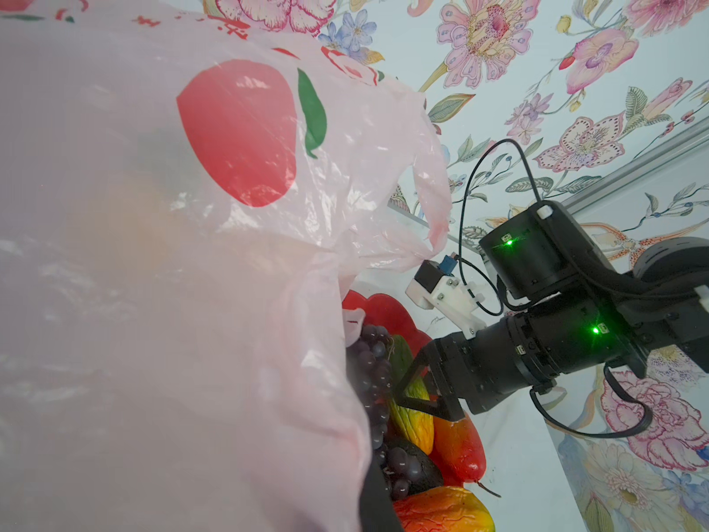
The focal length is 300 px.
Pixel <496, 344> appears at a camera distance of 0.27 m.
The camera sees pixel <677, 226> at a depth of 0.61 m.
In the real scene, pixel <678, 191> and pixel <409, 459> are separated by 0.76 m, point to point.
